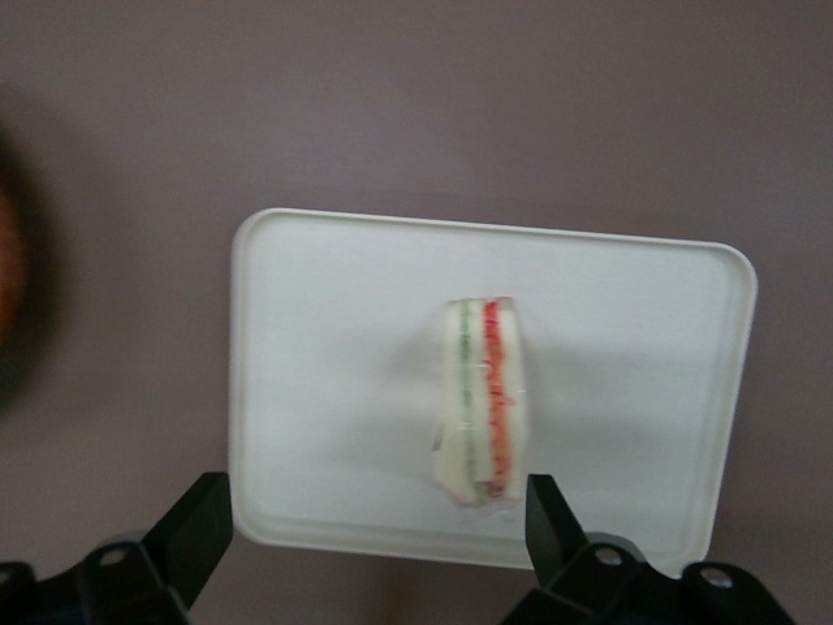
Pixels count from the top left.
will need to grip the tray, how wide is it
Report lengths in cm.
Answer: 26.9
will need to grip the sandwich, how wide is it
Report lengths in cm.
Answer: 5.6
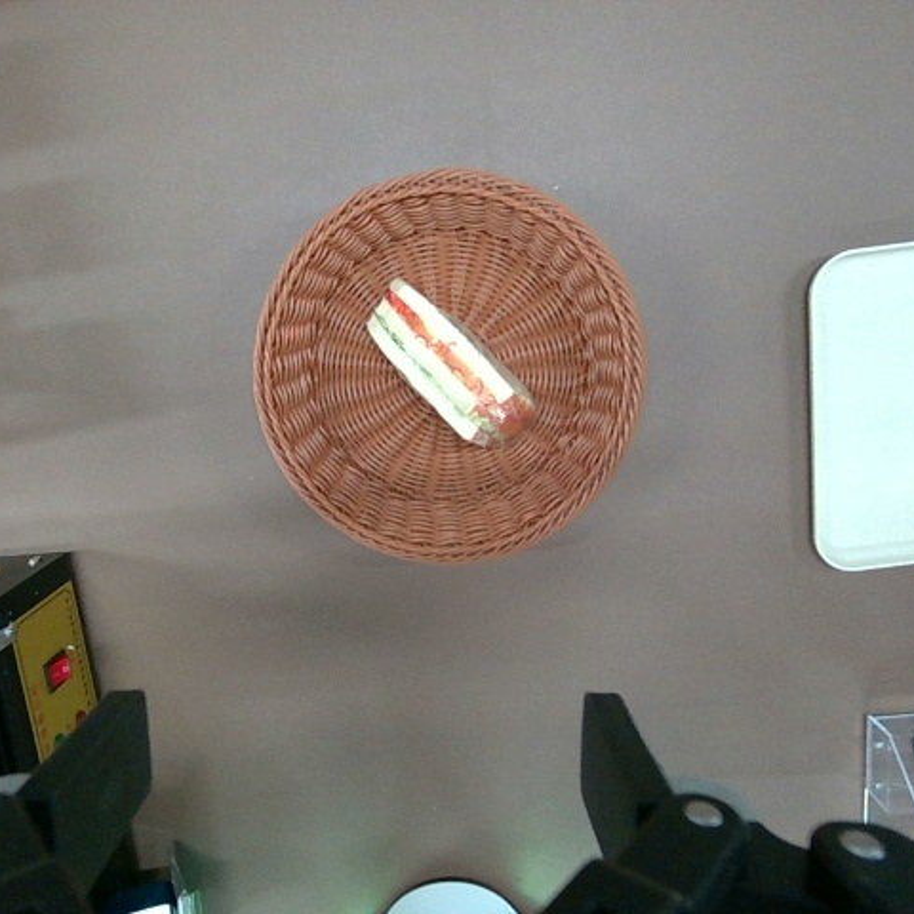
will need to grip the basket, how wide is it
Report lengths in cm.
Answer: 29.2
